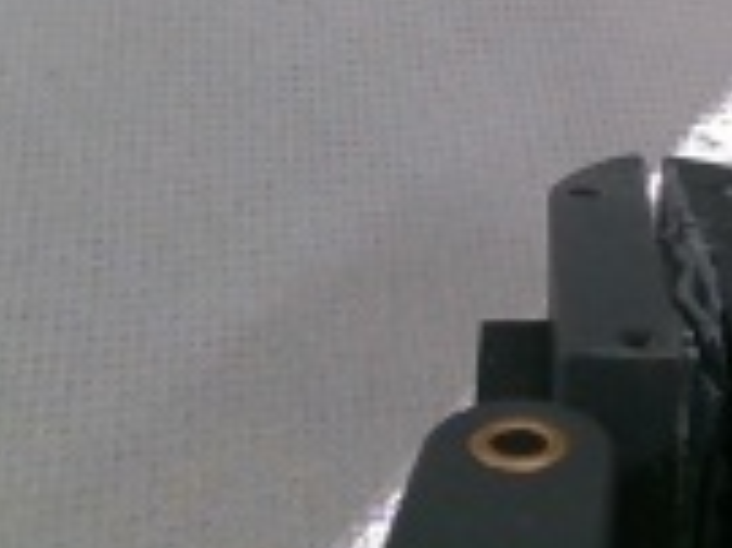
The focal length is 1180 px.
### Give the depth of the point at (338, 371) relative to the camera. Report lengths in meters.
0.152 meters

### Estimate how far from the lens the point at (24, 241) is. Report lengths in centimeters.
15.8 centimeters

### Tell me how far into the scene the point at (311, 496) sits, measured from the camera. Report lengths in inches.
5.6 inches

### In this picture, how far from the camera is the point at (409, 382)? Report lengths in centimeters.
15.1 centimeters

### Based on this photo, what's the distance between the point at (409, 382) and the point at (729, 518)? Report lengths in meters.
0.071 meters

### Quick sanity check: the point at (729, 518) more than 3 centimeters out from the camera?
yes

